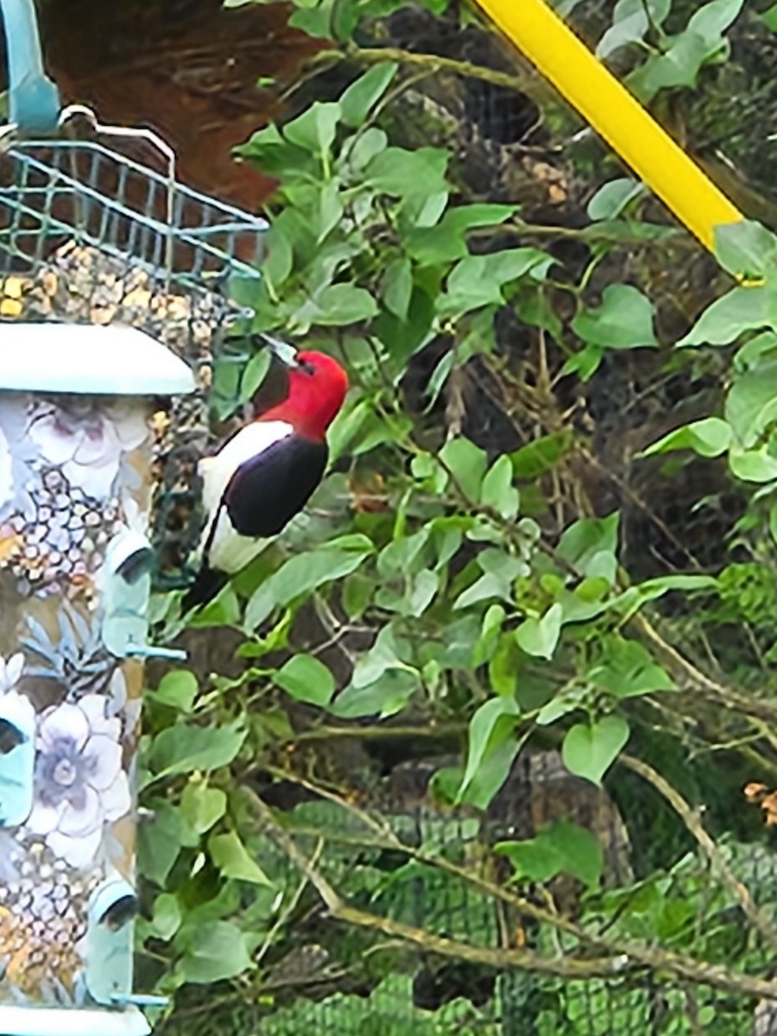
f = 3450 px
the red-headed woodpecker seen at (268, 470) measured width: 0.07 metres
the green leaf seen at (306, 575) ↔ the twig seen at (440, 66) distance: 0.54 metres
length of the red-headed woodpecker seen at (268, 470): 0.20 metres
farther item, the twig seen at (440, 66) vs the red-headed woodpecker seen at (268, 470): the twig
larger object (the teal plastic part seen at (110, 942) vs the green leaf seen at (306, 575)): the green leaf
